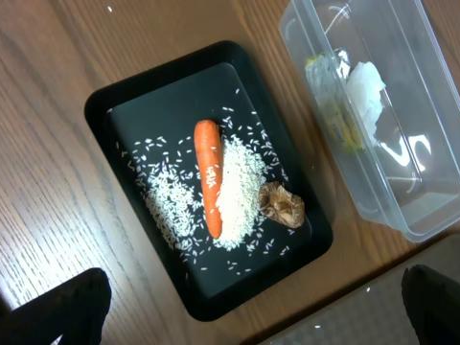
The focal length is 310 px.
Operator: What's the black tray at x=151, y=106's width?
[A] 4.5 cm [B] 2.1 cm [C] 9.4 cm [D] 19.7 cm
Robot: [D]
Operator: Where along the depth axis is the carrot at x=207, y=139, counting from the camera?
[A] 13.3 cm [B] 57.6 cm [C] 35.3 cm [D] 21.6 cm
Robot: [C]
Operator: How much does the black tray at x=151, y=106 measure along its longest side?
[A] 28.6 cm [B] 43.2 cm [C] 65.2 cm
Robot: [A]
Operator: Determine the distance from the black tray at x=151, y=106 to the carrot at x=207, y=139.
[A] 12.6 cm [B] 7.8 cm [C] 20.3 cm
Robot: [B]
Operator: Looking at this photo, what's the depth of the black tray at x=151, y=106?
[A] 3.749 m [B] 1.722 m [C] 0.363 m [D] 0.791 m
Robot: [C]
